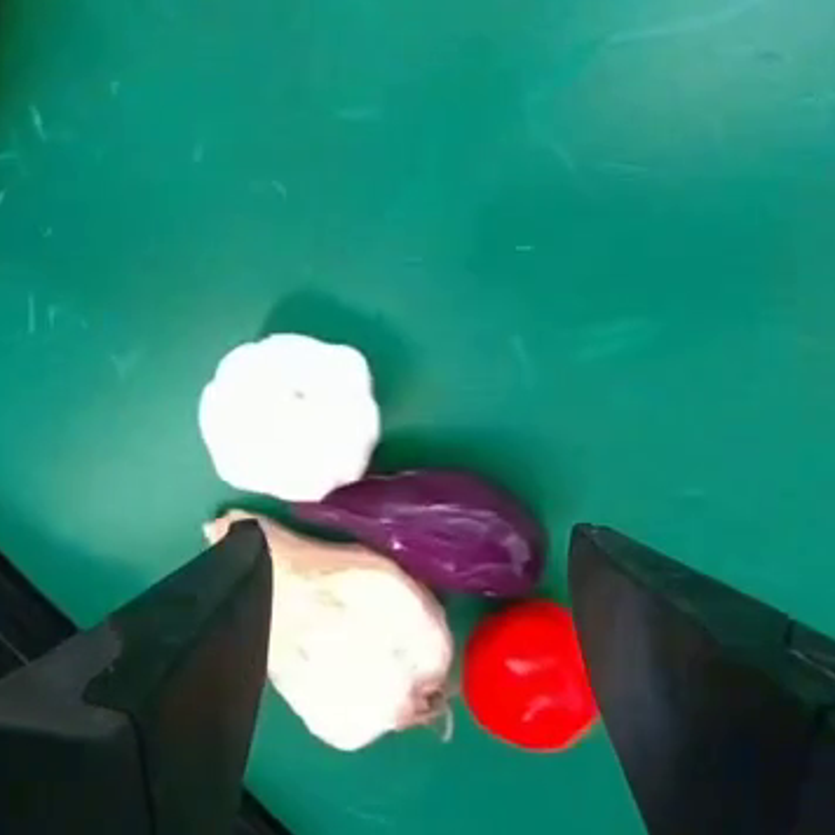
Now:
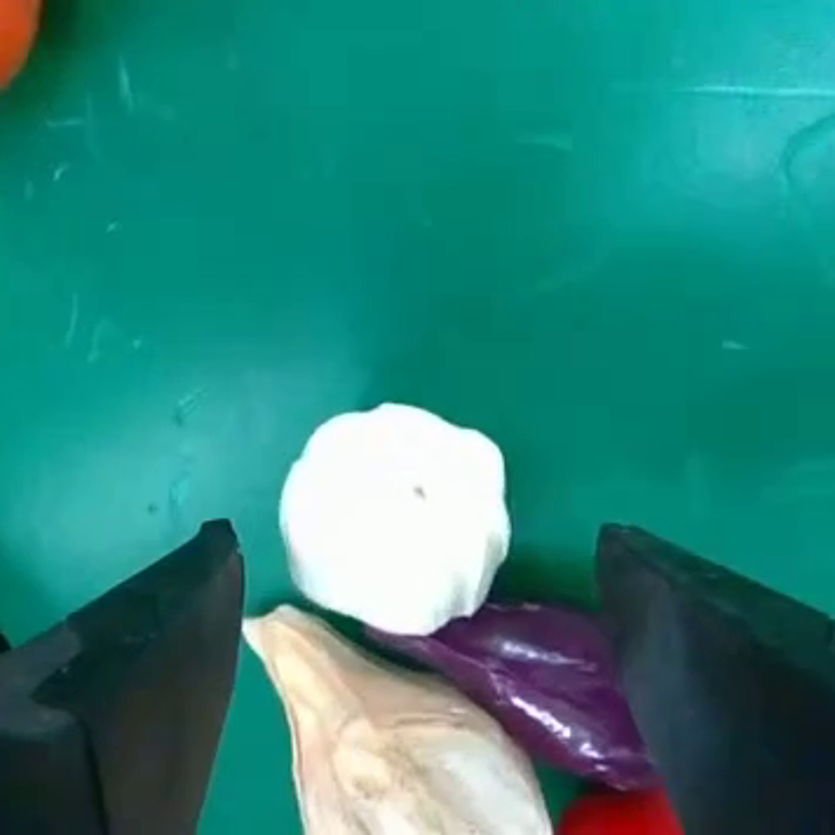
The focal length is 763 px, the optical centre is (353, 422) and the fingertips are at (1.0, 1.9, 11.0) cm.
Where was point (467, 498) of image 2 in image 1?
[343, 396]
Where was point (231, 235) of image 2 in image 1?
[136, 223]
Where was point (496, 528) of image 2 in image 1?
[369, 417]
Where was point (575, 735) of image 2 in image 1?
[453, 561]
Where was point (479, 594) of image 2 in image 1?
[361, 465]
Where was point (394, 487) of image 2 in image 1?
[284, 395]
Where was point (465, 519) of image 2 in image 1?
[343, 412]
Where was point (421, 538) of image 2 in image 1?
[309, 429]
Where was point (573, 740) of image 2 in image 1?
[452, 565]
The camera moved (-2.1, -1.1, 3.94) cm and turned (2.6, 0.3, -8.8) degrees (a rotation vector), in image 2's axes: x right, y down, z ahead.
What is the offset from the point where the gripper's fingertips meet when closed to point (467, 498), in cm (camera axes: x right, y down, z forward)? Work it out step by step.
Match in image 1: (343, 396)
Lens distortion: small
Corrected for the turn = (343, 396) rotated by (-2.6, -0.3, 8.8) degrees = (340, 429)
Parallax in x = 340 - 467 = -127 px
Pixels from centre = 340 - 353 = -13 px
Depth = (focal length * move right - pixels from centre * move ahead) / parallax = (763 * (-2.1) - (-13) * 3.94) / (-127) = (-1602.3 - (-51.22)) / (-127) = -1551.08 / (-127) = 12.2 cm
Right of the camera = (x - centre x) * depth / focal length = (467 - 353) * 12.2 / 763 = 1.8 cm
Down from the camera = (y - centre y) * depth / focal length = (498 - 422) * 12.2 / 763 = 1.2 cm
From the fingertips = (right, down, depth) - fingertips = (1.8, 1.2, 12.2) - (1.0, 1.9, 11.0) = (0.8, -0.7, 1.2) cm
Between the fingers? maybe
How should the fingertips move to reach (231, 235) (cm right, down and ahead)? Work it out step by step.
Match in image 1: (136, 223)
Lens distortion: small
Corrected for the turn = (136, 223) rotated by (-2.6, -0.3, 8.8) degrees = (164, 229)
Parallax in x = 164 - 231 = -67 px
Pixels from centre = 164 - 353 = -189 px
Depth = (focal length * move right - pixels from centre * move ahead) / parallax = (763 * (-2.1) - (-189) * 3.94) / (-67) = (-1602.3 - (-744.66)) / (-67) = -857.64 / (-67) = 12.8 cm
Right of the camera = (x - centre x) * depth / focal length = (231 - 353) * 12.8 / 763 = -2.0 cm
Down from the camera = (y - centre y) * depth / focal length = (235 - 422) * 12.8 / 763 = -3.1 cm
From the fingertips = (right, down, depth) - fingertips = (-2.0, -3.1, 12.8) - (1.0, 1.9, 11.0) = (-3.0, -5.0, 1.8) cm
Between the fingers? no
